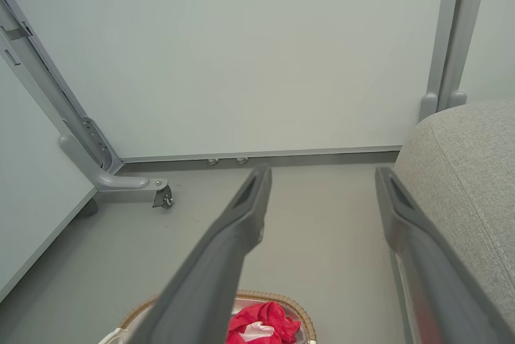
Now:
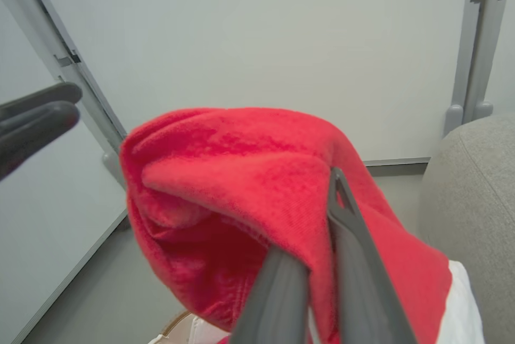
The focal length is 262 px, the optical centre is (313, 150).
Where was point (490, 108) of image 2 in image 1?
[464, 97]
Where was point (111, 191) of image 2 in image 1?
[72, 177]
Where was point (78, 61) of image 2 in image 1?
[29, 34]
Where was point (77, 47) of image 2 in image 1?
[27, 19]
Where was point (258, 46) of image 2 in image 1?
[228, 23]
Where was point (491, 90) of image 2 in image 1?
[465, 79]
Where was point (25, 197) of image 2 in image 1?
out of view
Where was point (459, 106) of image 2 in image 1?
[434, 95]
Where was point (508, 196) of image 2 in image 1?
[473, 187]
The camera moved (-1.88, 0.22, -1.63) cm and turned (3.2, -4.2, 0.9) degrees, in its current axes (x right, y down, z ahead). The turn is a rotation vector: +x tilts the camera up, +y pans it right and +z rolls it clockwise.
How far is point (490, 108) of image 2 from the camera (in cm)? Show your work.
In image 1: (464, 97)
Lens distortion: small
Corrected for the turn = (464, 97) rotated by (-3.2, 4.2, -0.9) degrees = (488, 107)
Disparity in x = 488 - 490 = -2 px, too small to triangulate
Depth ≈ 60.8 cm
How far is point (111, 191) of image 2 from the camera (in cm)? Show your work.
In image 1: (72, 177)
Lens distortion: too large to triangulate
Depth ≈ 67.0 cm
